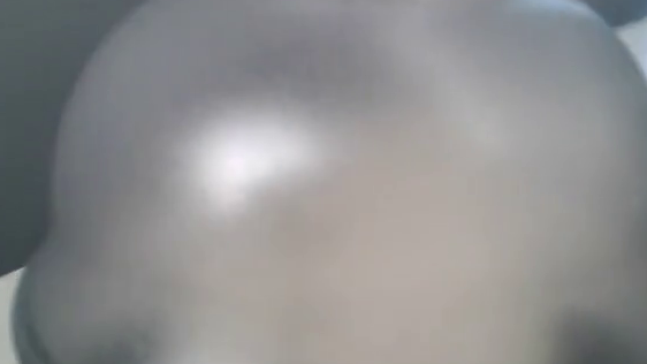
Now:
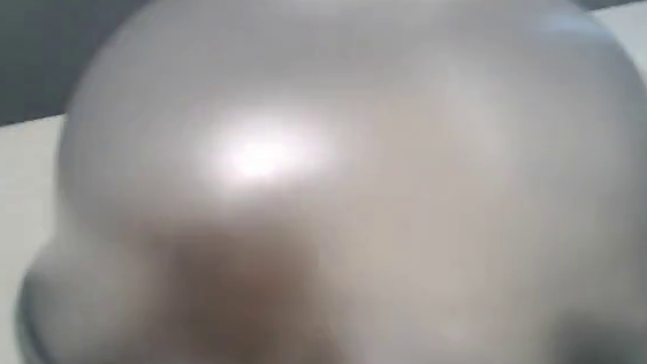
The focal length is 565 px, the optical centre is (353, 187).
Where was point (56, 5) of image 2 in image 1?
[26, 114]
